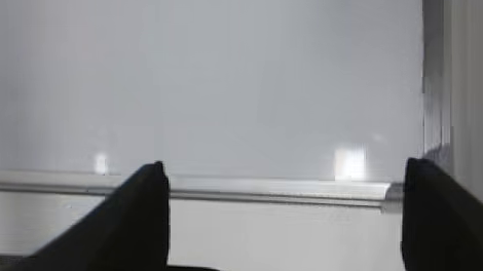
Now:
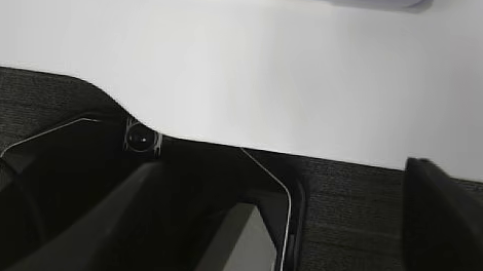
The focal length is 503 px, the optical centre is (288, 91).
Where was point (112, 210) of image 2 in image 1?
on the gripper
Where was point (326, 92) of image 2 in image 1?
[387, 267]
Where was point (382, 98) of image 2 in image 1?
out of view
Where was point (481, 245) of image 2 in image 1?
on the gripper
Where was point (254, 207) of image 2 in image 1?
hidden
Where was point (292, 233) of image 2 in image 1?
out of view
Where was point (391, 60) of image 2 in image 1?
hidden
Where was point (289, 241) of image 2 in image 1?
out of view
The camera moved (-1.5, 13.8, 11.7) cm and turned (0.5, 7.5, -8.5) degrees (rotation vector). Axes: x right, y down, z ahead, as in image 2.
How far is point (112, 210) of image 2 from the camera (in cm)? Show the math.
Same point in image 1: it moves with the camera, so can't triangulate
Depth ≈ 9.3 cm
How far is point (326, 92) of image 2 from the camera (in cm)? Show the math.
Same point in image 1: (387, 267)
Lens distortion: small
Without the rotation = (387, 267) rotated by (-0.5, -7.5, 8.5) degrees = (293, 277)
Disparity in y = 277 - 92 = 185 px
Pixels from centre = 277 - 91 = 186 px
Depth = (focal length × move down - pixels from centre × move ahead) / disparity = (503 × 13.8 - 186 × 11.7) / 185 = (6941.4 - 2176.2) / 185 = 4765.2 / 185 = 25.8 cm
